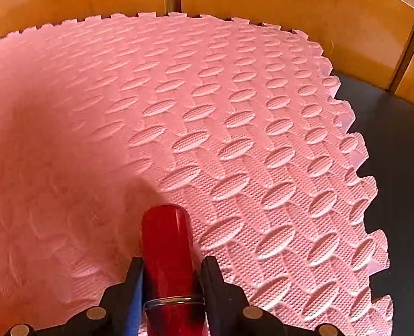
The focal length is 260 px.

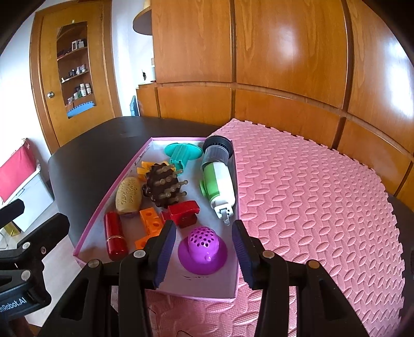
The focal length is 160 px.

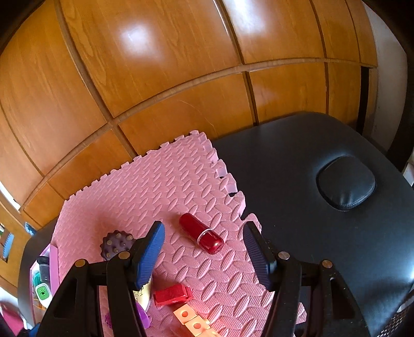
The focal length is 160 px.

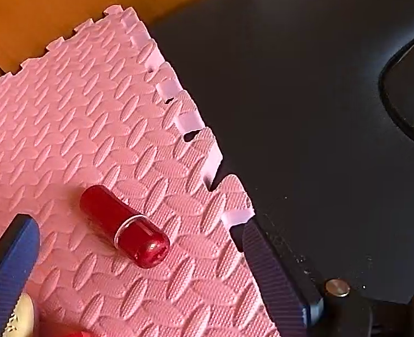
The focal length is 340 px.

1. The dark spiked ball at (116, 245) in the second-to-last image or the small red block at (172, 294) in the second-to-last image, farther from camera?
dark spiked ball
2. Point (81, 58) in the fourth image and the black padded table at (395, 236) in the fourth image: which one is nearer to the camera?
black padded table at (395, 236) in the fourth image
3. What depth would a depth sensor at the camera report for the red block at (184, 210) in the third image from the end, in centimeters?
18.3
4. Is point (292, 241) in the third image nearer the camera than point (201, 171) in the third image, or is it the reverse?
point (292, 241) in the third image
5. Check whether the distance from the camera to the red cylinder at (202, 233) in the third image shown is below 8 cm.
no
